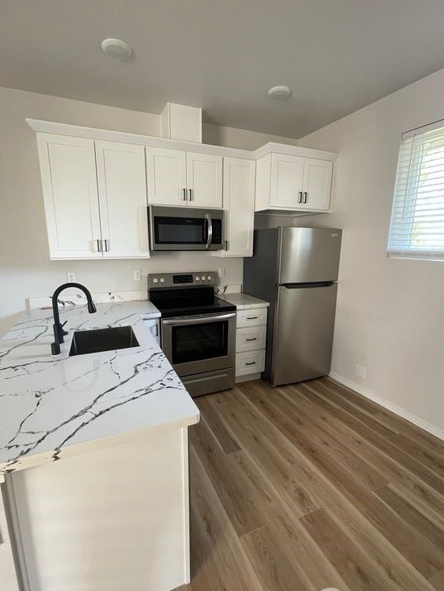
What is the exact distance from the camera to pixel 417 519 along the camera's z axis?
153 centimetres

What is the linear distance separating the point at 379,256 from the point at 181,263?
1.92m

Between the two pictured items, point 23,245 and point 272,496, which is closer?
point 272,496

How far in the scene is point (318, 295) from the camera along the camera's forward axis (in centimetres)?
288

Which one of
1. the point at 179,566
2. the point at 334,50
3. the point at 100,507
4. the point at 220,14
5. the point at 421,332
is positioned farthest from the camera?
the point at 421,332

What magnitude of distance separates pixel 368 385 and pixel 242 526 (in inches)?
73.2

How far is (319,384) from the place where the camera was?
297 centimetres

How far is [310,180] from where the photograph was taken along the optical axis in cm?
285

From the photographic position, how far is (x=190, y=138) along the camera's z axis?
2.56 m

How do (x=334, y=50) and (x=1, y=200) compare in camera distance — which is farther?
(x=1, y=200)

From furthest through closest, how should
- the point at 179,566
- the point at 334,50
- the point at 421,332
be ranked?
1. the point at 421,332
2. the point at 334,50
3. the point at 179,566

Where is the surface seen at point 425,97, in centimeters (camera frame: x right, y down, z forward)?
(154, -150, 214)

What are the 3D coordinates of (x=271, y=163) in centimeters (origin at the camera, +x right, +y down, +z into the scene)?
(47, -126, 266)

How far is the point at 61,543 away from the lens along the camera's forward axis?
0.91 meters

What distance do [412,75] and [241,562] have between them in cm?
329

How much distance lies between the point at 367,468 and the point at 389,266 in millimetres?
1618

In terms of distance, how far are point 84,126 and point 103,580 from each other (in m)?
2.90

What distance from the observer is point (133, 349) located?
4.86 feet

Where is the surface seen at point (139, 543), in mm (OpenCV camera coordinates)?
(-316, 953, 1037)

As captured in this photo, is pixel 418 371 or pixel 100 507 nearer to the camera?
pixel 100 507

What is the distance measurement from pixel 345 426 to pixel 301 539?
3.58 ft

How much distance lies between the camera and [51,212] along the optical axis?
2.19 m

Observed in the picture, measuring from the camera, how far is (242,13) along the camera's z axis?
1.53 meters
